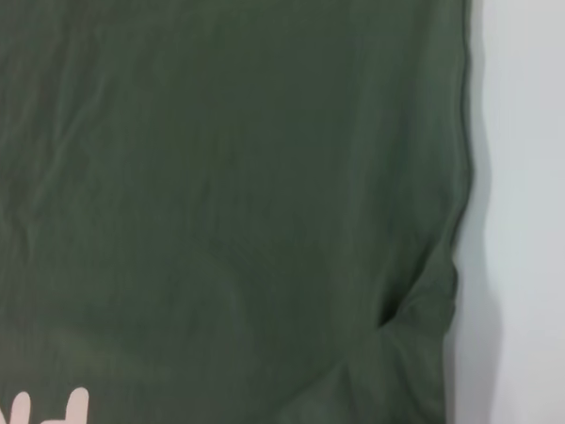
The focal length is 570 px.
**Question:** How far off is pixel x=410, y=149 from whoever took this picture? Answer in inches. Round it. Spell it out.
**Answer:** ten inches

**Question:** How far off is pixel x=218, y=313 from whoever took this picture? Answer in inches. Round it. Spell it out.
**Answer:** ten inches

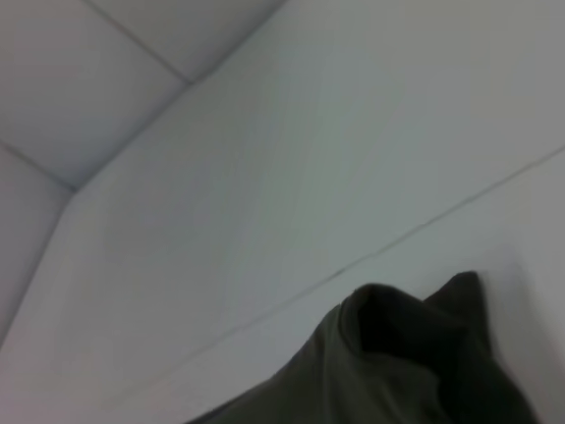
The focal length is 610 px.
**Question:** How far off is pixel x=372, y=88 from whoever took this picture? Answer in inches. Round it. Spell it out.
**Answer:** twenty-two inches

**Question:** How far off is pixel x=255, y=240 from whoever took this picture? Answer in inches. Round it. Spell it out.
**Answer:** twenty-two inches

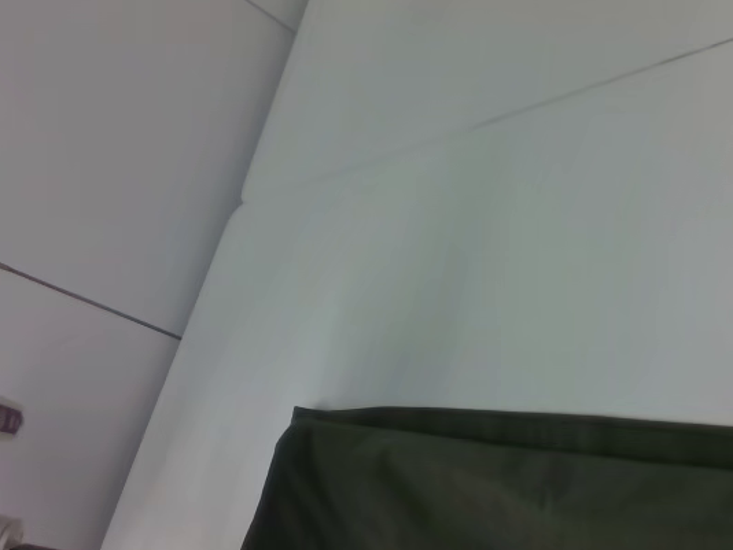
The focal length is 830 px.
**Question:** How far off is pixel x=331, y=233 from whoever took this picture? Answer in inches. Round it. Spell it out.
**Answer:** twenty-eight inches

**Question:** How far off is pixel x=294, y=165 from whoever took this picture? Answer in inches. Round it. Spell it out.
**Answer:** thirty-three inches

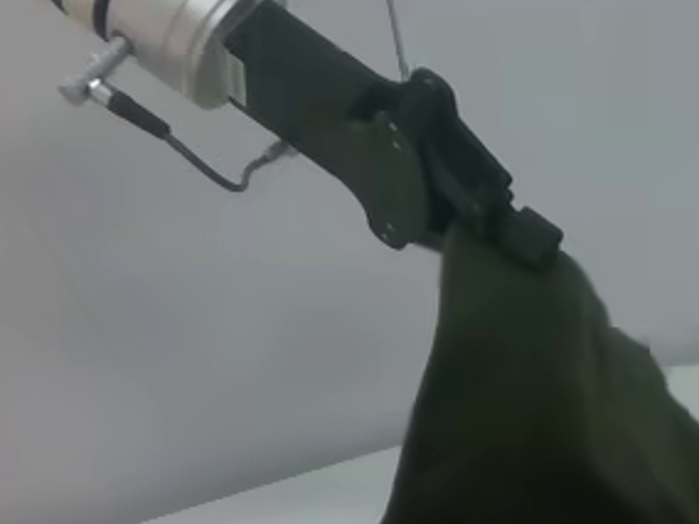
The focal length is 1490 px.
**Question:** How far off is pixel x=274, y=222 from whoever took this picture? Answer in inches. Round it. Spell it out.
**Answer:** thirty-six inches

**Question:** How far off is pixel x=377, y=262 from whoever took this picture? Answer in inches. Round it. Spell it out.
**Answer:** thirty-six inches

